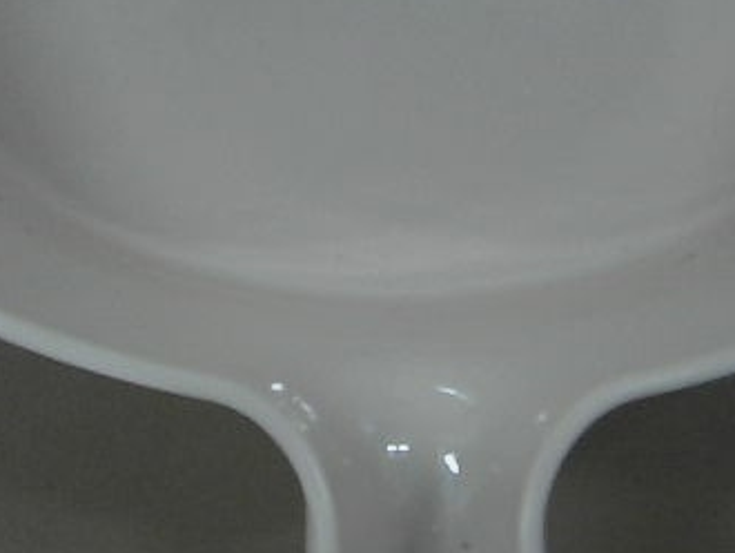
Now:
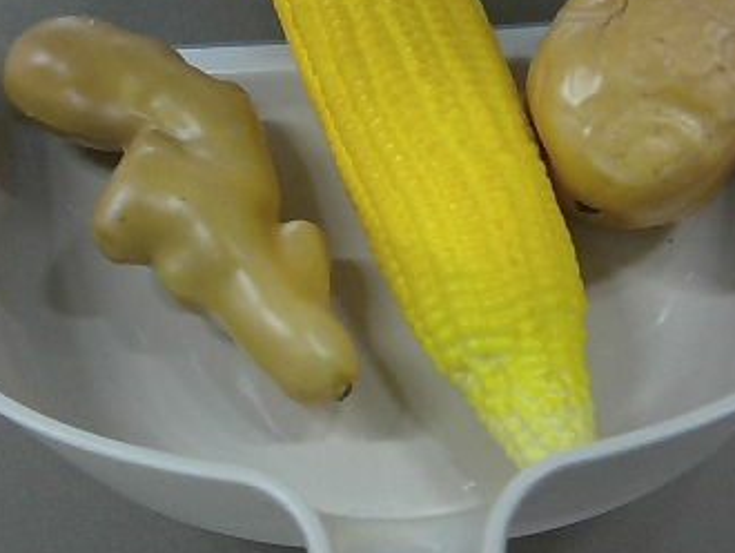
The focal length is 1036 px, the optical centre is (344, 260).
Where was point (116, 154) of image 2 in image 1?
out of view
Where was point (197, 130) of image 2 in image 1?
out of view
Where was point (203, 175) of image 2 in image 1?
out of view
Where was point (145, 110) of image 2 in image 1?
out of view
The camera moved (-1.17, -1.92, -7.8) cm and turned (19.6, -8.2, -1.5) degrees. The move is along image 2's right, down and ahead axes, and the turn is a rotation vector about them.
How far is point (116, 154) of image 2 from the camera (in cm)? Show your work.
Match in image 1: out of view, so can't triangulate
Depth ≈ 26.5 cm
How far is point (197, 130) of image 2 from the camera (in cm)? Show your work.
Match in image 1: out of view, so can't triangulate
Depth ≈ 24.2 cm
